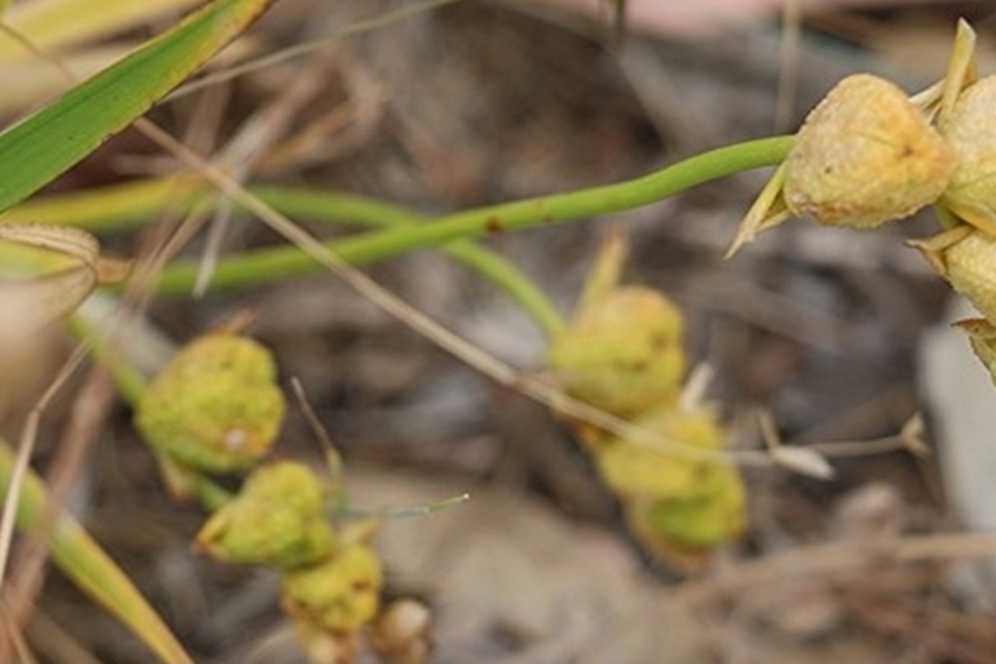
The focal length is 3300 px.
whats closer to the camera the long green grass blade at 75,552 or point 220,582 The long green grass blade at 75,552
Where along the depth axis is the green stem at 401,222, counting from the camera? 9.1 in
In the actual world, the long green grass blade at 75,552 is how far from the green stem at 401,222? 1.4 in
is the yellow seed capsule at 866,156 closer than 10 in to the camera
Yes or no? Yes
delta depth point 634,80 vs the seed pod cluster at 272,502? 3.4 in
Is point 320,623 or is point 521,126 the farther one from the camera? Point 521,126
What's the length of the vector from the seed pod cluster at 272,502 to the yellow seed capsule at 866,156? 1.9 in
